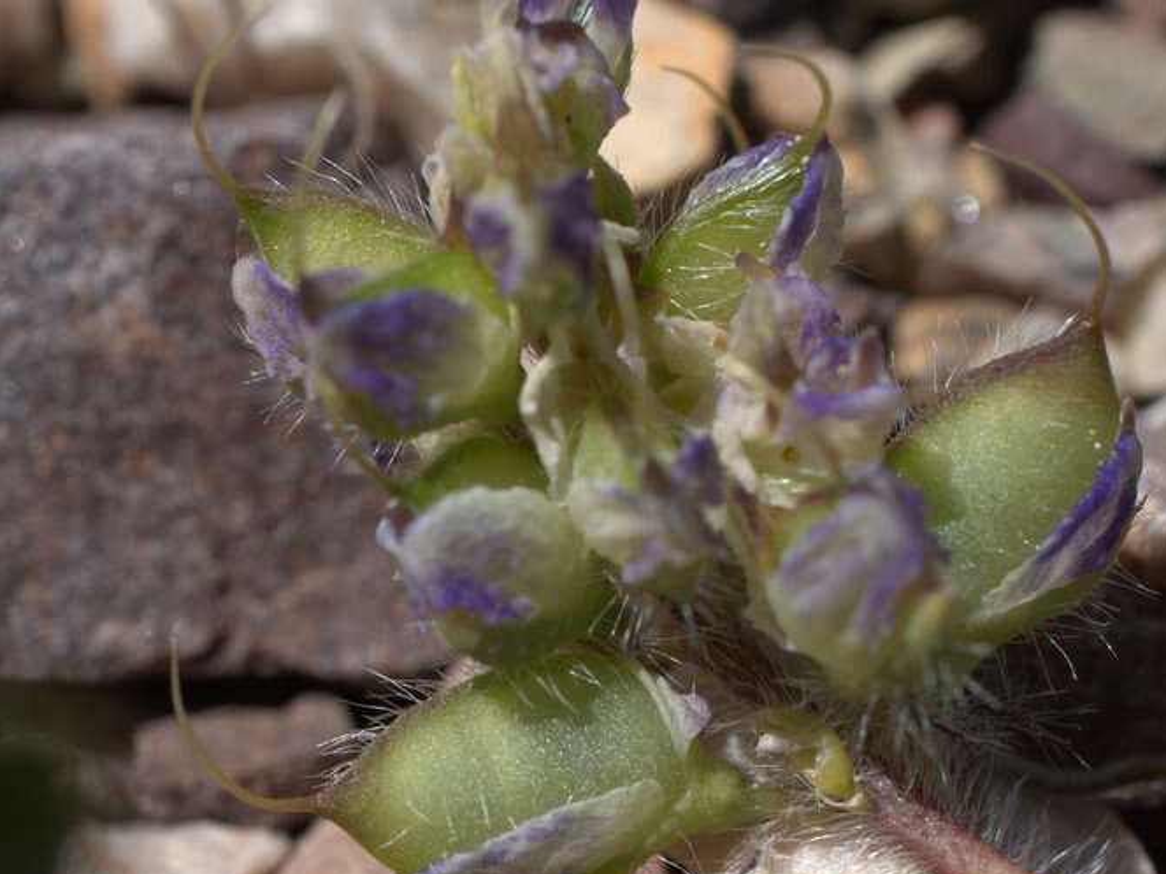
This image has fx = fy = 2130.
Estimate the distance from the camera to the surface at <1035, 455>. I need it in metres. -> 0.05
the gray stone located at <239, 755> further from lens than the purple petal located at <543, 852>
Reply YES or NO. -> YES.
For this photo, is the surface at <178, 20> or the surface at <748, 430> closer to the camera? -> surface at <748, 430>
Estimate depth: the green seed pod located at <531, 788>. I need it in metres. -> 0.05
Quick sanity check: the surface at <1045, 436> more than 0.02 m out from the camera? Reply YES or NO. -> YES.
